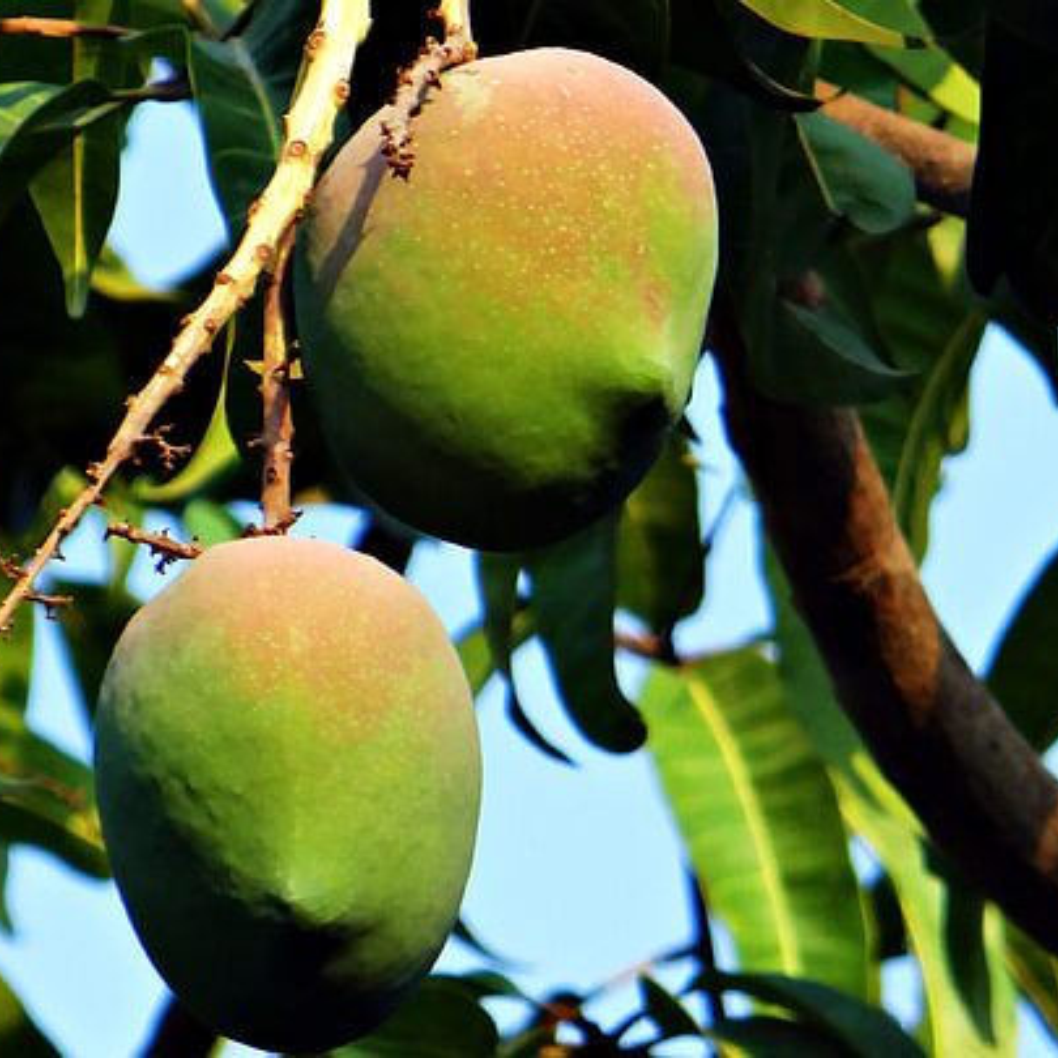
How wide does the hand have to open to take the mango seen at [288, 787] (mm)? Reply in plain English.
The estimated width of the mango seen at [288, 787] is 74 millimetres.
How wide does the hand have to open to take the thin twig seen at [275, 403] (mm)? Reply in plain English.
The estimated width of the thin twig seen at [275, 403] is 6 millimetres.
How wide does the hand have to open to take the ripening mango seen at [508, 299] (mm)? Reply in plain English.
The estimated width of the ripening mango seen at [508, 299] is 84 millimetres.
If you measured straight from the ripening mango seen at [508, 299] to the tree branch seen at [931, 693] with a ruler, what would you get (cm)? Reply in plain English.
Measured point to point, the ripening mango seen at [508, 299] and the tree branch seen at [931, 693] are 42 centimetres apart.
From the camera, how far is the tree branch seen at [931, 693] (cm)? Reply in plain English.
From the viewpoint of this photo, the tree branch seen at [931, 693] is 108 centimetres away.
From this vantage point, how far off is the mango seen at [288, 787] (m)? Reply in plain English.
The mango seen at [288, 787] lies at roughly 0.68 metres from the camera.
